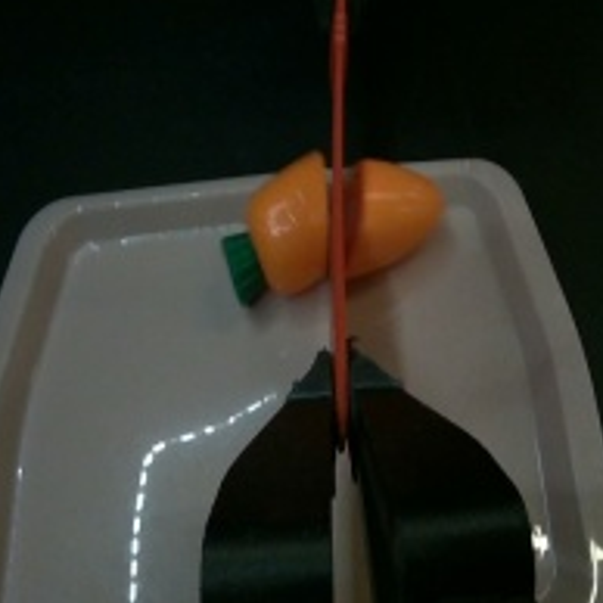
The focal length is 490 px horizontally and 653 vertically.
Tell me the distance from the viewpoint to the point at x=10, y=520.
17.4 cm.
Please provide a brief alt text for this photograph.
Gripper holding a blade over a toy carrot
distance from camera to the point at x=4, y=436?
18.0 cm.
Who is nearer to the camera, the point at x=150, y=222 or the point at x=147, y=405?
The point at x=147, y=405.
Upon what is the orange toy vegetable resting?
On a pale tray
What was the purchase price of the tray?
The photograph does not reveal its price.
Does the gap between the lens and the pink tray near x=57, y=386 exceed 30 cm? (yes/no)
No.
